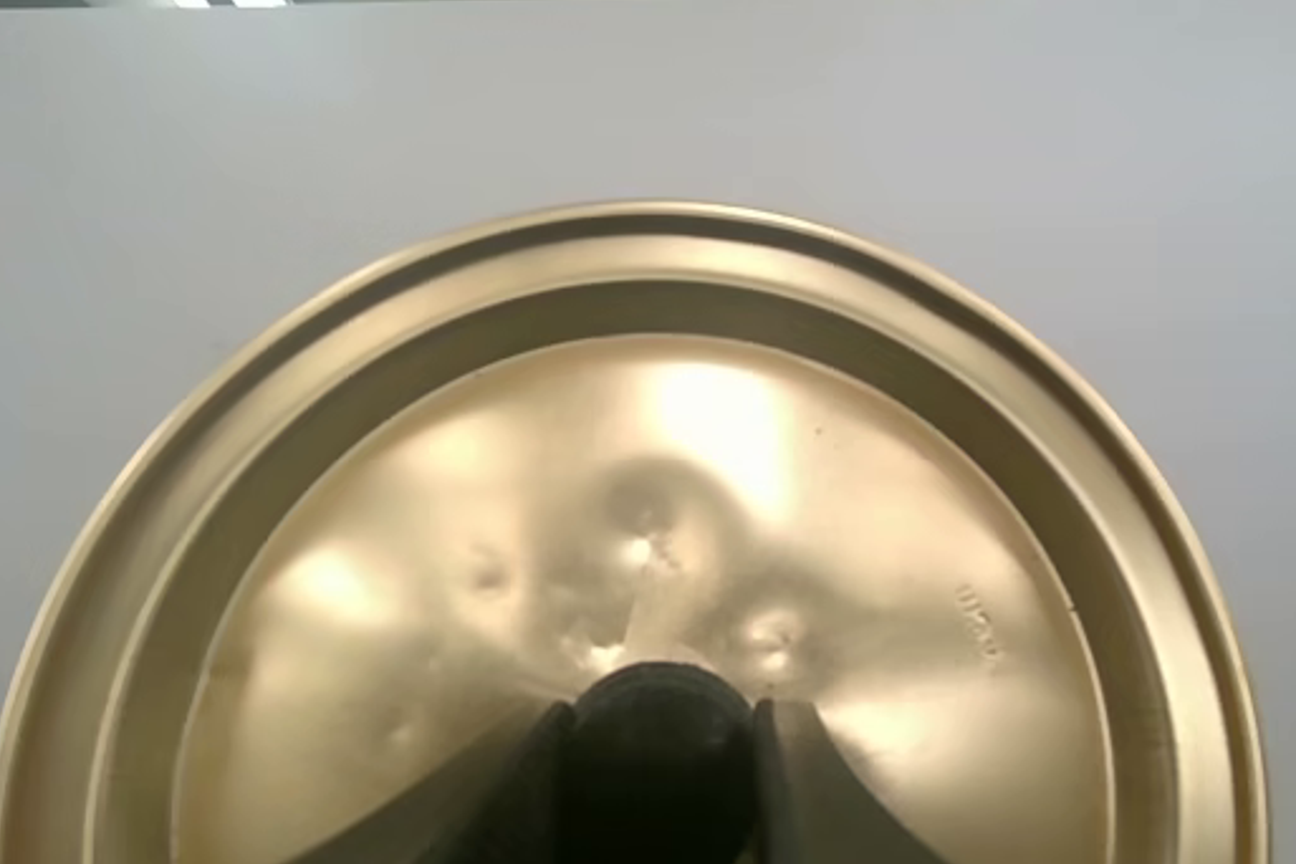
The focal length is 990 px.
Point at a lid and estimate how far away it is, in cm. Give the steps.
Pixel: (564, 448)
Endpoints: (63, 569), (1233, 645)
Size in pixels = √((1233 − 63)² + (645 − 569)²) = 1172 px
Real size ≈ 16.5 cm
Distance = focal length × real size ÷ size in pixels = 990 × 16.5 ÷ 1172 = 13.9 cm
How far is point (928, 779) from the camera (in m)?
0.14
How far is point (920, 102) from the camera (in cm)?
42.2
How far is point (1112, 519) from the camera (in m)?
0.14
